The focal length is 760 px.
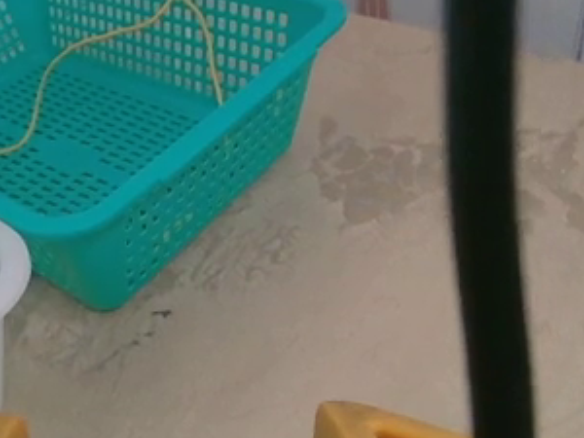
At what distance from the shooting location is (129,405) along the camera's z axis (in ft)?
1.297

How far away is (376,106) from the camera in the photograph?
0.582 meters

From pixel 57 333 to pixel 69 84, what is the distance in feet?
0.899

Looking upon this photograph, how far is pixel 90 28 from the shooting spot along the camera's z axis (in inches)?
24.64

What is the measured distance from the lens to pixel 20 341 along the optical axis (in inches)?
16.82

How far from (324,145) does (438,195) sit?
0.298 feet

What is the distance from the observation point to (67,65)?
648 mm

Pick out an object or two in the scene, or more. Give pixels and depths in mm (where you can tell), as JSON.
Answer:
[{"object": "yellow cable", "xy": [108, 30]}, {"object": "taut black cable", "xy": [491, 90]}, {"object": "teal basket", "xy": [129, 236], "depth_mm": 393}]

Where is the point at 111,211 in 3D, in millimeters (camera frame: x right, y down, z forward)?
(-84, -4, 349)

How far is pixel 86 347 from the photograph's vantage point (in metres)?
0.423

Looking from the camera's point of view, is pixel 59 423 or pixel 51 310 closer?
pixel 59 423

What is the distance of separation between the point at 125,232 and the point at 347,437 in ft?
1.045

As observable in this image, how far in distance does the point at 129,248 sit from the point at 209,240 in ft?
0.290

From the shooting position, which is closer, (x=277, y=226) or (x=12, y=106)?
(x=277, y=226)

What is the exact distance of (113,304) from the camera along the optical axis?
0.434m

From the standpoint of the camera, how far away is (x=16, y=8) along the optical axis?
0.638m

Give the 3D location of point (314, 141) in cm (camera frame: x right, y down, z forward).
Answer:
(1.5, -5.7, 55.5)

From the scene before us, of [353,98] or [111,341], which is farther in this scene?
[353,98]
